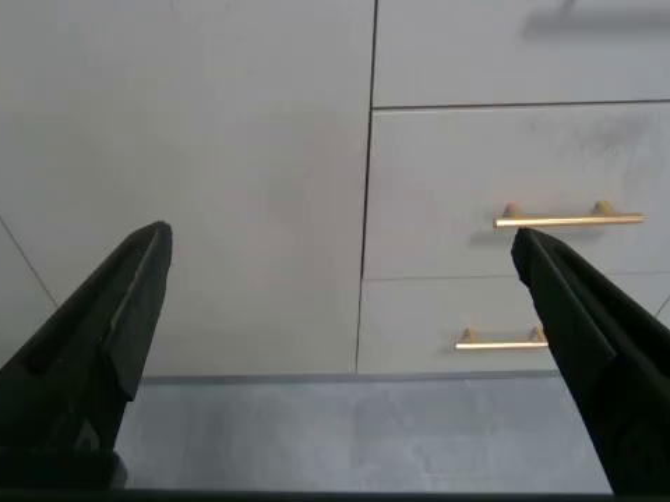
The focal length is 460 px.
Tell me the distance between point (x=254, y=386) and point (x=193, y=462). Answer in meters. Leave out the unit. 0.153
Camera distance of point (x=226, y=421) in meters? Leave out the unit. 0.754
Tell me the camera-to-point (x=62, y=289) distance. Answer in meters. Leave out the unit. 0.617
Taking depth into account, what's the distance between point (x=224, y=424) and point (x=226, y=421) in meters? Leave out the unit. 0.006
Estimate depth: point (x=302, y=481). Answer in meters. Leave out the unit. 0.707
